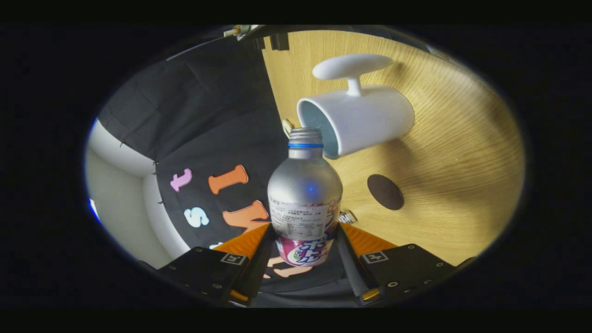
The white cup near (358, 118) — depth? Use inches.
3.3
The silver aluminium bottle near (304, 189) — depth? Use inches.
4.0
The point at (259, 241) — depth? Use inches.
4.2
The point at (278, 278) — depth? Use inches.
25.8
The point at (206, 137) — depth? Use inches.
27.3
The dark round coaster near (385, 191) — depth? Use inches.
7.9
